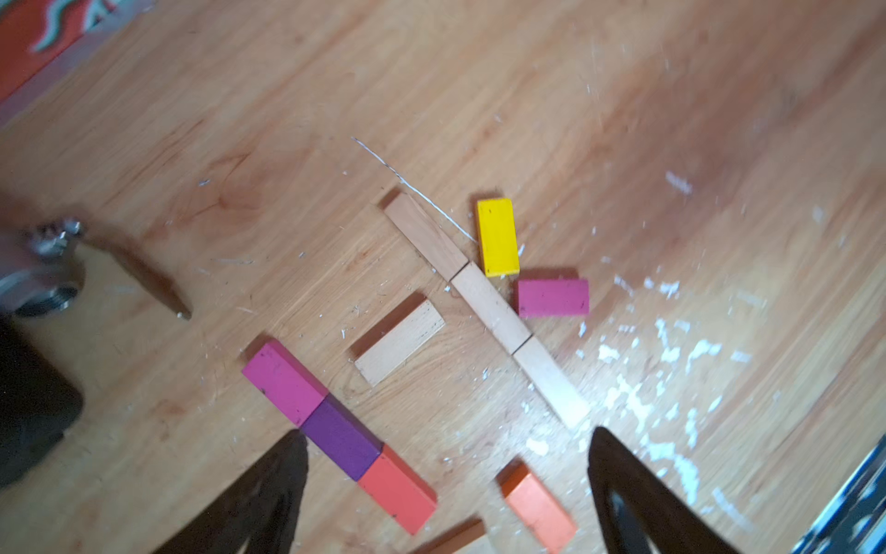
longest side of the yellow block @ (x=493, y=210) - 2.3 inches
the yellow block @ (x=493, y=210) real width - 1.2 inches
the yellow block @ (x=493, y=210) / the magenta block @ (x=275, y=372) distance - 8.2 inches
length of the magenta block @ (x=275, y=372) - 2.4 inches
